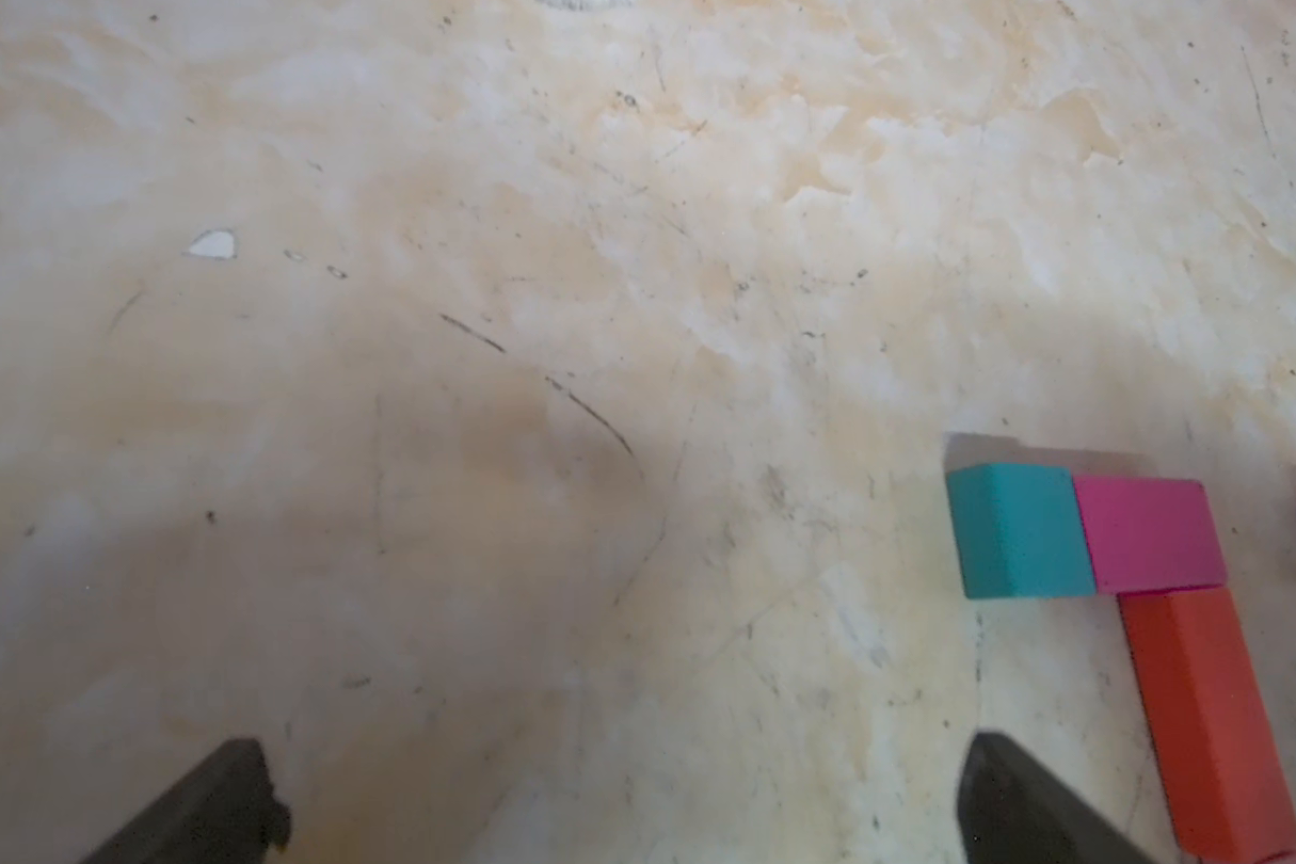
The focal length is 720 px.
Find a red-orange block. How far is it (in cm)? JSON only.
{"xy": [1200, 697], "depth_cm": 18.4}
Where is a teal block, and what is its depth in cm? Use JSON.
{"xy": [1022, 549], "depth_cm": 17.2}
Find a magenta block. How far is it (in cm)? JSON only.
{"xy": [1150, 531], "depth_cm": 19.4}
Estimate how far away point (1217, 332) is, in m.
0.27
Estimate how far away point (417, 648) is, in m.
0.12
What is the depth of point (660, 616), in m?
0.14
